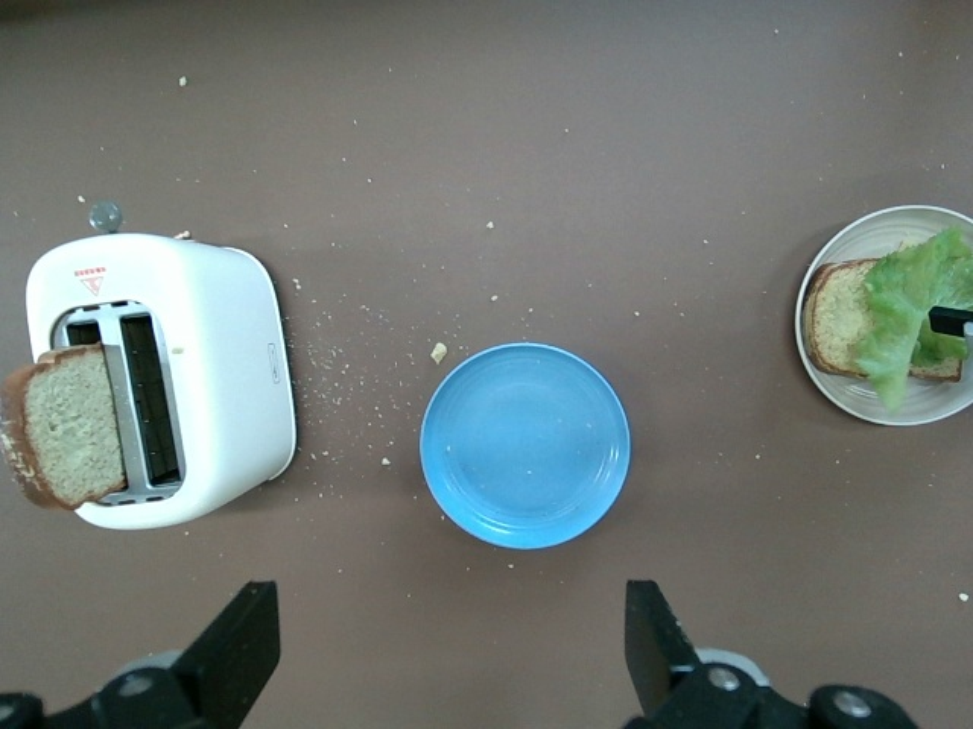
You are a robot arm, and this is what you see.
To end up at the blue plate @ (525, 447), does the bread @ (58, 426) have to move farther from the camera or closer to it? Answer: Farther.
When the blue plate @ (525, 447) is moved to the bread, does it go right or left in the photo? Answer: Left.
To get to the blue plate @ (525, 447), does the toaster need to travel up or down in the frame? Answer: Down.
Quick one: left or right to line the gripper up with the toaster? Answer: Left.
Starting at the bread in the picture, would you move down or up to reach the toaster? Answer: Up.
